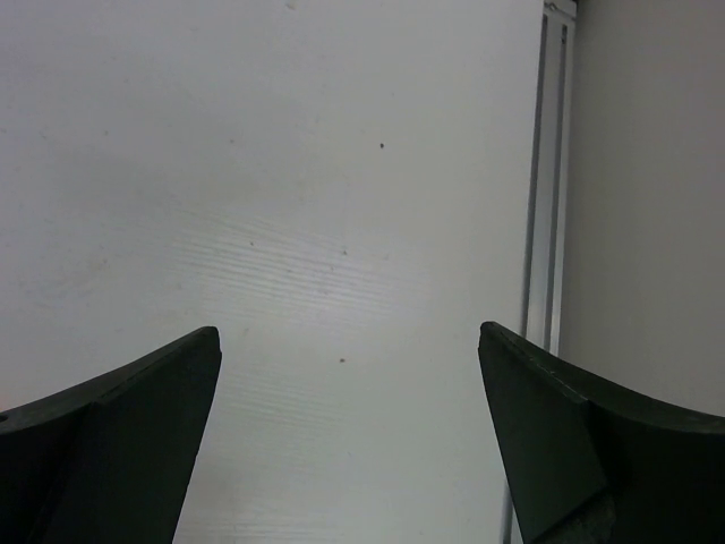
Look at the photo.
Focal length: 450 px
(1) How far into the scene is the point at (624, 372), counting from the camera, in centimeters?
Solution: Around 40 cm.
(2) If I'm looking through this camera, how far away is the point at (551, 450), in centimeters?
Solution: Estimated at 9 cm.
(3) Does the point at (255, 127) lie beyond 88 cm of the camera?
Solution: No.
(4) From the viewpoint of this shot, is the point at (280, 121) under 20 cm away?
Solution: No.
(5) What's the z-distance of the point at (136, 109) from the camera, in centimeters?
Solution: That's 33 cm.
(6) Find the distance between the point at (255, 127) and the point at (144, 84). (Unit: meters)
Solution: It comes to 0.08 m.
